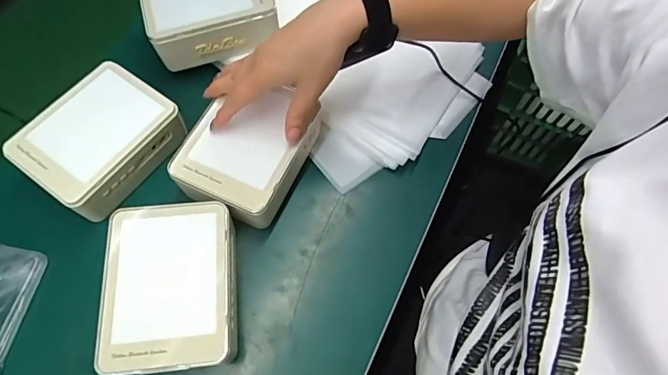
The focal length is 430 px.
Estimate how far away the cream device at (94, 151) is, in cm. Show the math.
Edges: (46, 192), (153, 88)
True span ~ 15.1 cm
Span in the image = sqrt((153 - 46)**2 + (192 - 88)**2) = 149 px
Depth = focal length * true span / span in the image = 430 * 15.1 / 149 = 43.6 cm
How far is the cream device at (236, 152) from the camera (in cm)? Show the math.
Edges: (290, 89), (226, 205)
True span ~ 13.9 cm
Span in the image = sqrt((290 - 226)**2 + (205 - 89)**2) = 132 px
Depth = focal length * true span / span in the image = 430 * 13.9 / 132 = 45.3 cm
